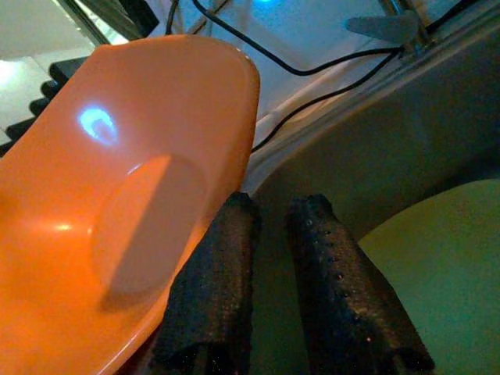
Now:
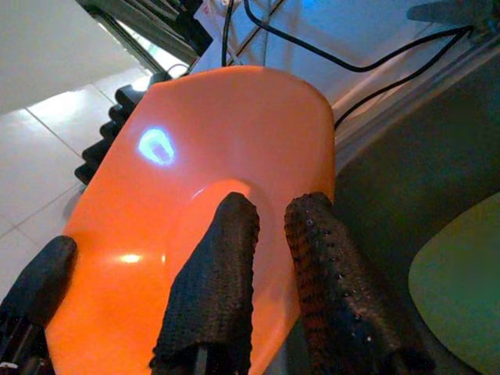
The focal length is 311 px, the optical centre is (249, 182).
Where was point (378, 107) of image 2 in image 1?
[316, 114]
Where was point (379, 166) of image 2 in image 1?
[310, 171]
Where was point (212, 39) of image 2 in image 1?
[158, 21]
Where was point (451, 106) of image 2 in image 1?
[379, 119]
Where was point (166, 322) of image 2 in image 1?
on the gripper
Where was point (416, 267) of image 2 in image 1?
hidden
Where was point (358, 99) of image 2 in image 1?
[299, 104]
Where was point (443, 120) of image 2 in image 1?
[371, 132]
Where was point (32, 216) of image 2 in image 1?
out of view
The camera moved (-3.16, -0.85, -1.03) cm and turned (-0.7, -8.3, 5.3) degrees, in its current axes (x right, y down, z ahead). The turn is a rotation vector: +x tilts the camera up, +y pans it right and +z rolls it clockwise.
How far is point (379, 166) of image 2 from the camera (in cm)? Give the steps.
Same point in image 1: (310, 171)
Lens distortion: small
With the camera's turn undone = (310, 171) rotated by (0.7, 8.3, -5.3) degrees = (357, 159)
Parallax in x = 357 - 379 = -22 px
Pixels from centre = 357 - 249 = 108 px
Depth = (focal length * move right - pixels from centre * move ahead) / parallax = (311 * (-3.16) - 108 * (-1.03)) / (-22) = (-982.76 - (-111.24)) / (-22) = -871.52 / (-22) = 39.6 cm
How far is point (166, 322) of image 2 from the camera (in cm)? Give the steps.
Same point in image 1: it moves with the camera, so can't triangulate
Depth: about 6.0 cm
